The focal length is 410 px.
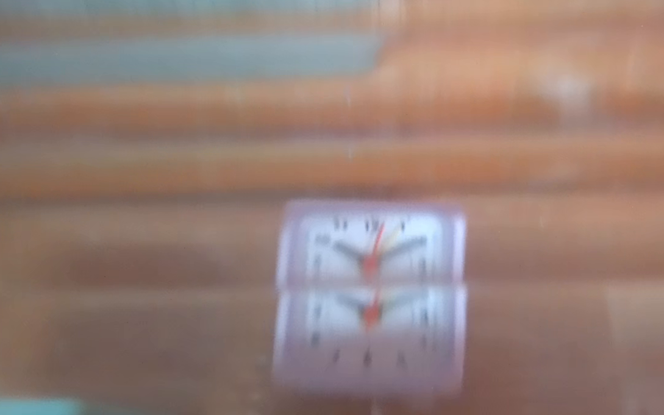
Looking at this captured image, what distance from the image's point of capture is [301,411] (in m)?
0.162

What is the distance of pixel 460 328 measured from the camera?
0.172m

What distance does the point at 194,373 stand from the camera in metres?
0.173

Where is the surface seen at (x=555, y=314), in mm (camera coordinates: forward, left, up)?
(171, -99, -44)

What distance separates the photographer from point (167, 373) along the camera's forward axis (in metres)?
0.174

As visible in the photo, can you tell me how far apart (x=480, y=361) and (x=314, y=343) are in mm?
72

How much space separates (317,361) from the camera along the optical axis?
17.1cm

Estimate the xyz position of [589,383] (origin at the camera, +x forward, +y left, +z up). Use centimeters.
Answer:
(15.7, -10.7, -6.8)

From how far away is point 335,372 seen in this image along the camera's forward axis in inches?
6.61

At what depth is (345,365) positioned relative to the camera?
169mm

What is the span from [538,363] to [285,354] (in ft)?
0.353

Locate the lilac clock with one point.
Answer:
[371, 296]

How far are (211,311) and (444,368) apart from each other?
0.105 meters

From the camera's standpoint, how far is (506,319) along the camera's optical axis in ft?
0.564
